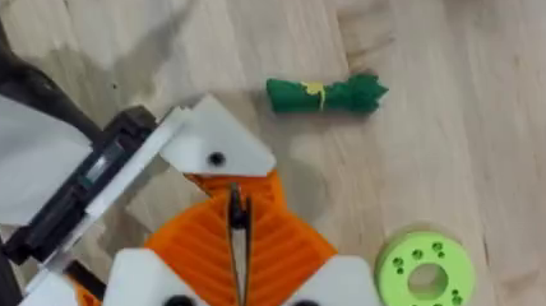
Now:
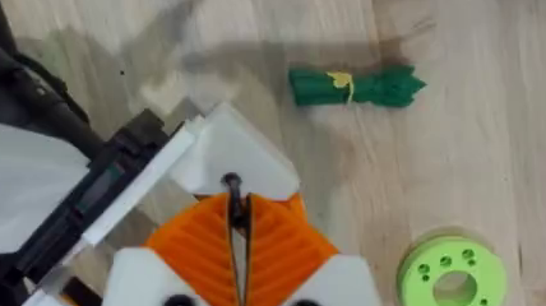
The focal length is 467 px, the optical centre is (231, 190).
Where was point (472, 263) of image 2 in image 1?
[442, 255]
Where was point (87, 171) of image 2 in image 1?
[90, 150]
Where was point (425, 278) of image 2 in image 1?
[400, 271]
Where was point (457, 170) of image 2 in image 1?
[422, 169]
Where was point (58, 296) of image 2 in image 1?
[61, 273]
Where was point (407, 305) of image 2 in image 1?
[384, 297]
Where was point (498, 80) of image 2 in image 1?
[453, 87]
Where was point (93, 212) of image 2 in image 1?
[95, 188]
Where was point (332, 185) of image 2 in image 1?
[309, 186]
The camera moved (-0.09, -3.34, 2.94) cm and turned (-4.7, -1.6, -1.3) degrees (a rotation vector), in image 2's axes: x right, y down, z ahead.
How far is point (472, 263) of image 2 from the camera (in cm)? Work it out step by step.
Match in image 1: (442, 255)
Lens distortion: small
Without the rotation = (442, 255) rotated by (4.7, 1.6, 1.3) degrees = (455, 222)
Parallax in y = 222 - 263 = -41 px
Pixels from centre = 222 - 190 = 32 px
Depth = (focal length * move down - pixels from centre * move ahead) / parallax = (467 * (-3.34) - 32 * 2.94) / (-41) = (-1559.78 - 94.08) / (-41) = -1653.86 / (-41) = 40.3 cm
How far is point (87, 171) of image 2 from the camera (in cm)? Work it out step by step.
Match in image 1: (90, 150)
Lens distortion: small
Without the rotation = (90, 150) rotated by (4.7, 1.6, 1.3) degrees = (104, 108)
Parallax in y = 108 - 171 = -63 px
Pixels from centre = 108 - 190 = -82 px
Depth = (focal length * move down - pixels from centre * move ahead) / parallax = (467 * (-3.34) - (-82) * 2.94) / (-63) = (-1559.78 - (-241.08)) / (-63) = -1318.7 / (-63) = 20.9 cm
